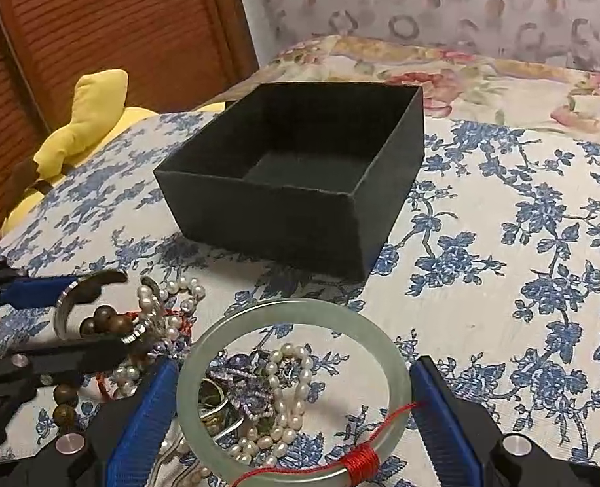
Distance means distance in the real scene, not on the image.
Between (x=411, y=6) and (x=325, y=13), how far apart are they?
47.9 centimetres

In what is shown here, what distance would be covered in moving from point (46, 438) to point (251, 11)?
2.35 meters

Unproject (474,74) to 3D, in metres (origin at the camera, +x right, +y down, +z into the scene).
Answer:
(0.529, -0.518, 1.068)

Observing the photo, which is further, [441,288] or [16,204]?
[16,204]

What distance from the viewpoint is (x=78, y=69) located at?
81.5cm

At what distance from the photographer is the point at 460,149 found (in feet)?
0.92

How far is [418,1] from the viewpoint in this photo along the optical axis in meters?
1.69

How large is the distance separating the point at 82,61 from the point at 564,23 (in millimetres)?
1977

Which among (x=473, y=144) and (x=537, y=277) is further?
(x=473, y=144)

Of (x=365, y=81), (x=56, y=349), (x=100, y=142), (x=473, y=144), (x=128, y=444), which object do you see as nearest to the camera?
(x=128, y=444)

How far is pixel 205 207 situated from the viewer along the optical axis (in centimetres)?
22.3

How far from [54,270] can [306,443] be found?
0.24m

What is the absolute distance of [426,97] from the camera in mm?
996

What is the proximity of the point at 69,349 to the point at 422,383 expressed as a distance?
0.446 ft

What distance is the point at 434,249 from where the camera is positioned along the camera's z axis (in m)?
0.21

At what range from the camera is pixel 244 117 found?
0.29m

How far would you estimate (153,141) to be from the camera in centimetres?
41.1

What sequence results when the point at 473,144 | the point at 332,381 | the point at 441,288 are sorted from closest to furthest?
the point at 332,381 → the point at 441,288 → the point at 473,144

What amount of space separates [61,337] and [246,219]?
0.380 feet

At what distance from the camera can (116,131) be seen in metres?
0.66

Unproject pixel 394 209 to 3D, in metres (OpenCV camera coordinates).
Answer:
(0.054, -0.020, 0.228)

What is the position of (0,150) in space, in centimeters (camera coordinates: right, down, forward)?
(-67.1, -22.0, 70.9)

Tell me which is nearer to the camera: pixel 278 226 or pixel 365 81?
pixel 278 226
